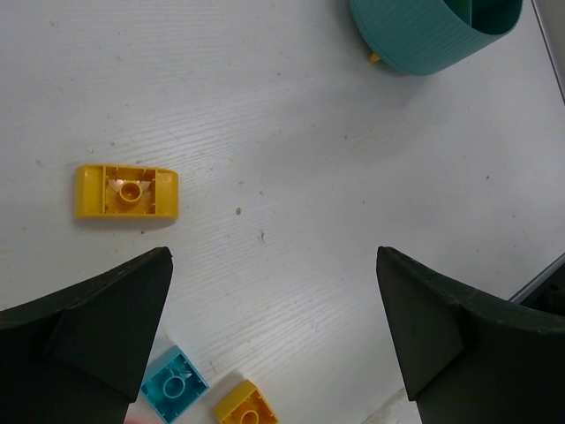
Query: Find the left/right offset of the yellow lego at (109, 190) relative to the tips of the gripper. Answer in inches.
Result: Left 4.0 in
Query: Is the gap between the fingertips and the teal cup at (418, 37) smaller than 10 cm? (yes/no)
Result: No
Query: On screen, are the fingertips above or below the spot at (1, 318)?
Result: Above
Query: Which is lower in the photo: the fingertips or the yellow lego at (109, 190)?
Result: The fingertips
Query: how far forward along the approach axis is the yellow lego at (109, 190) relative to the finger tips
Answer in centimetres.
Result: 6.5 cm
